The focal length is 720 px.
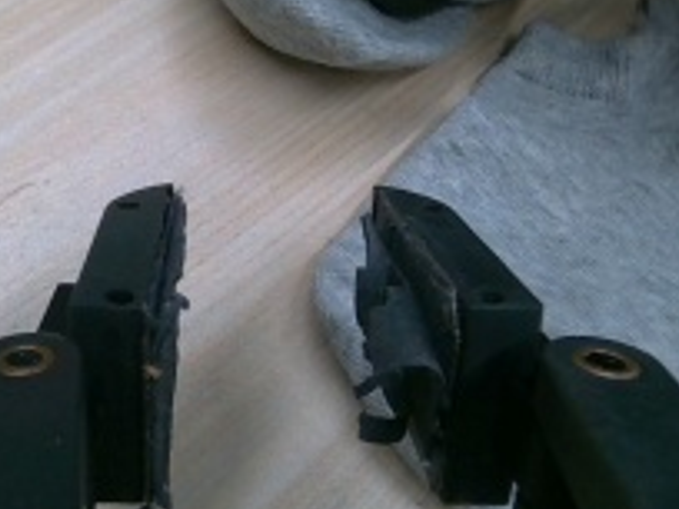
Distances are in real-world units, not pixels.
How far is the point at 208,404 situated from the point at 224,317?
0.053ft

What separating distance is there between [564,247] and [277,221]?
2.24 inches

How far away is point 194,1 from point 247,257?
0.07 meters

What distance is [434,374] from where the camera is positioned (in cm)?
8.0

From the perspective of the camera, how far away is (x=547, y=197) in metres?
0.16

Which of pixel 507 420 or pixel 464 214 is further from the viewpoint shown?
pixel 464 214

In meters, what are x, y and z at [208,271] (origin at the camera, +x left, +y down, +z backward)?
(0.025, 0.003, -0.133)

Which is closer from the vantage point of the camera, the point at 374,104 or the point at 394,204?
the point at 394,204

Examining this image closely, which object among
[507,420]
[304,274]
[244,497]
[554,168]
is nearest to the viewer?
[507,420]

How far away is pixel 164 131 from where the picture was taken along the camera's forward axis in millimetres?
145

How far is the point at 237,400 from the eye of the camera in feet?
0.41

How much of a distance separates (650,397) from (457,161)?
0.09 m

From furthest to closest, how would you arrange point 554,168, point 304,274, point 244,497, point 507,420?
1. point 554,168
2. point 304,274
3. point 244,497
4. point 507,420

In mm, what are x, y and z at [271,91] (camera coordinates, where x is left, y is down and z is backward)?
(15, -36, -157)

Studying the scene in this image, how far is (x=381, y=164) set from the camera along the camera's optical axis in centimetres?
15.7

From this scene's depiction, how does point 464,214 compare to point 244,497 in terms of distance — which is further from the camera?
point 464,214

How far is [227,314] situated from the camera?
0.13 meters

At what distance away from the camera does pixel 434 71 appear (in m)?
0.17

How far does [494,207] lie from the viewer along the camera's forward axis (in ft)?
0.50

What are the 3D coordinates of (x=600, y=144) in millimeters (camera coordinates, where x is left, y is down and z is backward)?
(-55, -24, -167)

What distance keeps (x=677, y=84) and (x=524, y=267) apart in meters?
0.07

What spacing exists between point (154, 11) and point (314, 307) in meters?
0.08

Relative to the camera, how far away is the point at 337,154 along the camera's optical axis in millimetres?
154
